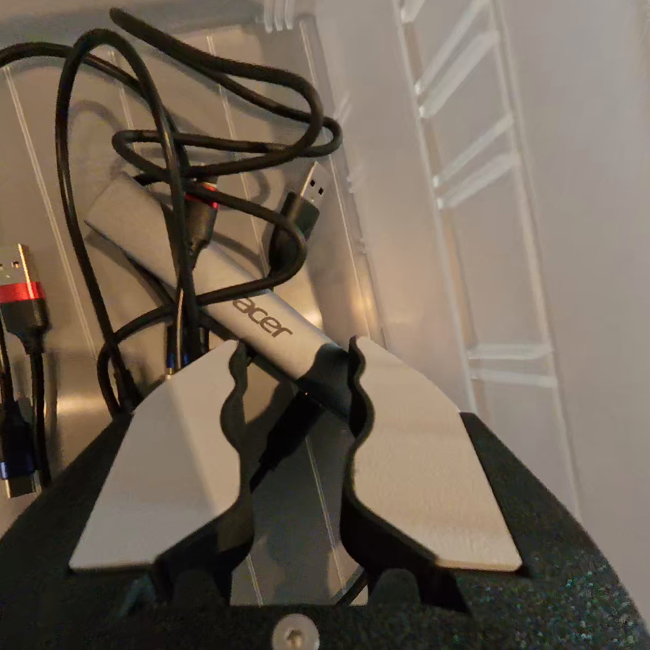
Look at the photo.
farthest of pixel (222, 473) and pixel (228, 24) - pixel (228, 24)
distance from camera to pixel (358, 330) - 16 cm
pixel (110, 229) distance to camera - 13 cm
